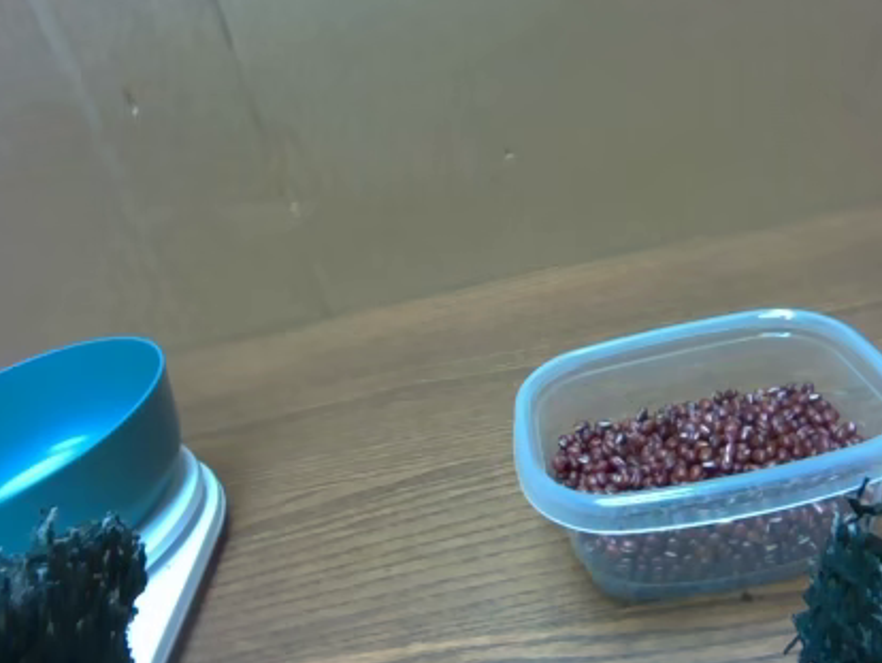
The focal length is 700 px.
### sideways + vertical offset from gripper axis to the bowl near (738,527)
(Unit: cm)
9.4 cm to the right / 11.3 cm down

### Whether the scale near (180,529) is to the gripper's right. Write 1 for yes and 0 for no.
0

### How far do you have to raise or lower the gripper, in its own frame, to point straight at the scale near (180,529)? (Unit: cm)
18.8 cm down

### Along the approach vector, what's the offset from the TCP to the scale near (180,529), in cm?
20.8 cm

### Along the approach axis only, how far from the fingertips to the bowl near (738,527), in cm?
13.0 cm

